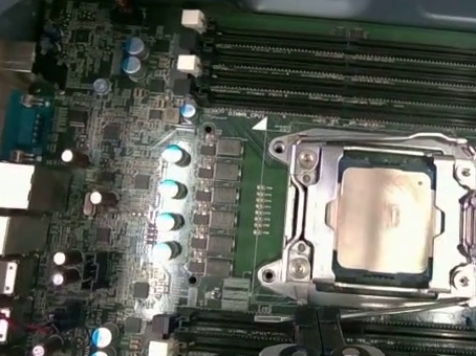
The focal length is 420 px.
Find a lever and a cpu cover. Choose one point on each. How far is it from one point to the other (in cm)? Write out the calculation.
Lever: at (424, 308), depth ≈ 17.6 cm
Cpu cover: at (467, 161), depth ≈ 18.1 cm
Difference across the image ≈ 6.6 cm
Depth difference = 18.1 − 17.6 = 0.5 cm
Distance = √(difference across the image² + depth difference²) = √(6.6² + 0.5²) = 6.6 cm
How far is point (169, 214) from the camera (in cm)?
17.3
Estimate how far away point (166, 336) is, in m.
0.160
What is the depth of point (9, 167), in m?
0.152
